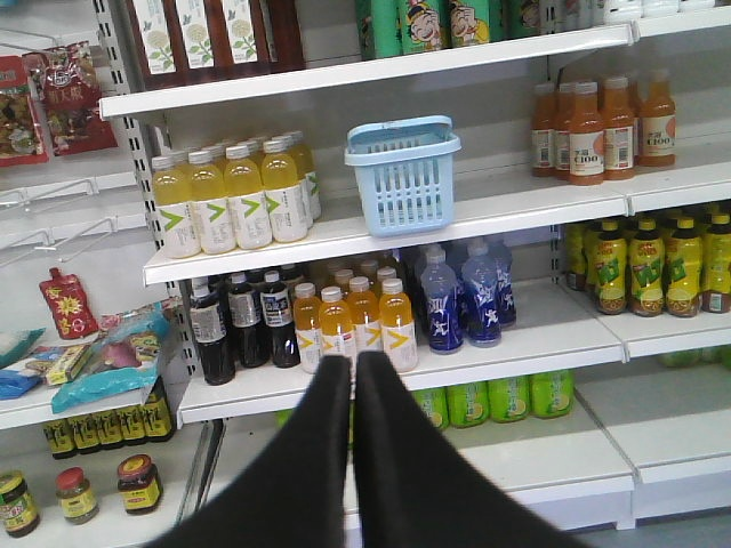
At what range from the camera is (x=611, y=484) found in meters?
1.132

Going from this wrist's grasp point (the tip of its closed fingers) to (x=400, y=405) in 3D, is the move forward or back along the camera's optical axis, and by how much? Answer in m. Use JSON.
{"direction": "back", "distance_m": 0.028}

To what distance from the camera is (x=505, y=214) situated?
1028mm

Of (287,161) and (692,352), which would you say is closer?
(287,161)

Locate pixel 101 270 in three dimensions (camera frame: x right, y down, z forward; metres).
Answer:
(-0.601, 0.046, 1.361)

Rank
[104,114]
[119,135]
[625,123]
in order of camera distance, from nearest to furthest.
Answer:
1. [104,114]
2. [625,123]
3. [119,135]

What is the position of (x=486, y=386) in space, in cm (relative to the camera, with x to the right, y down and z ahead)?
(31.2, 31.5, 130.9)

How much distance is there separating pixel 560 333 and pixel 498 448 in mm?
294

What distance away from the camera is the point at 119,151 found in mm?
1284

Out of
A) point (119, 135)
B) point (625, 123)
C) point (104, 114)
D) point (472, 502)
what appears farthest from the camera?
point (119, 135)

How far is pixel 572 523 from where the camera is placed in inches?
46.48

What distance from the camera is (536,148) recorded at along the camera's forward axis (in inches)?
48.88

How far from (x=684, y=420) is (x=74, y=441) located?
1.430 m

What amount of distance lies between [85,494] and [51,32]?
3.184ft

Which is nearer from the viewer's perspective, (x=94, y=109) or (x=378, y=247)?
(x=378, y=247)

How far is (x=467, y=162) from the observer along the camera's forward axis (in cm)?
133.9

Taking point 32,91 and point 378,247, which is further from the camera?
point 32,91

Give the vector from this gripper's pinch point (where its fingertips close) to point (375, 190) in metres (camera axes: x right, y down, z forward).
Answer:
(0.040, -0.133, 0.832)

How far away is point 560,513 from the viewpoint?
3.823 feet

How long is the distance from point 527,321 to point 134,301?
36.74 inches

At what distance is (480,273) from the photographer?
1133 mm

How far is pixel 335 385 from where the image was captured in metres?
0.099

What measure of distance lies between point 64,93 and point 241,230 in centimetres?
52.4

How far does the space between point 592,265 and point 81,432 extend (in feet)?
4.185

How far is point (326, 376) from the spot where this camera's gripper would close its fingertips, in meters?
0.018

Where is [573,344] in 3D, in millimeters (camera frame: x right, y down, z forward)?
(447, 188, 1138)

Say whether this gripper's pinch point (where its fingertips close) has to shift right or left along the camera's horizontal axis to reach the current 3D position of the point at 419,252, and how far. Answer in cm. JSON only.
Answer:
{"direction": "right", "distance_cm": 14.2}
